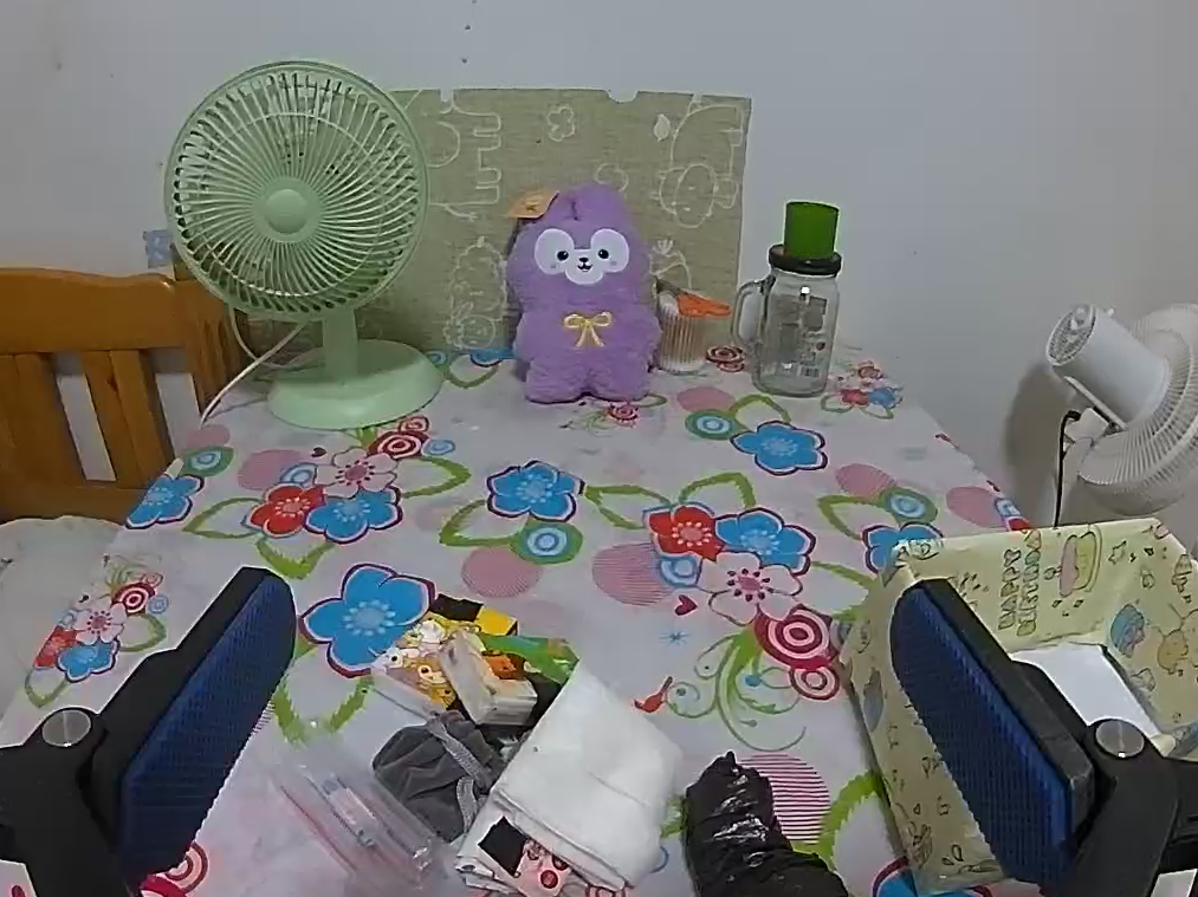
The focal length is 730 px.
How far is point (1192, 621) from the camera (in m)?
0.279
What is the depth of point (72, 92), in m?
0.640
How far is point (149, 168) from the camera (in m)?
0.690
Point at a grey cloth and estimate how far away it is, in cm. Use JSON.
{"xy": [435, 765], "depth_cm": 28.5}
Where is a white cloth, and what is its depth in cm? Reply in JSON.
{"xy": [585, 786], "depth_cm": 26.6}
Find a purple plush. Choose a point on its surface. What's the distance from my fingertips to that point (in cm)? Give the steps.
Where the fingertips would meet: at (589, 557), depth: about 13.1 cm
Purple plush: at (580, 264), depth: about 68.7 cm
Forward = object depth - fingertip depth = 68.7 - 13.1 = 55.6 cm
Right of the fingertips: about -1.0 cm
Down from the fingertips: about -13.3 cm
Distance = sqrt(forward^2 + right^2 + down^2) = sqrt(55.6^2 + (-1.0)^2 + (-13.3)^2) = 57.2 cm
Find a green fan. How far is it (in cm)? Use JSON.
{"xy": [297, 168], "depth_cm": 49.8}
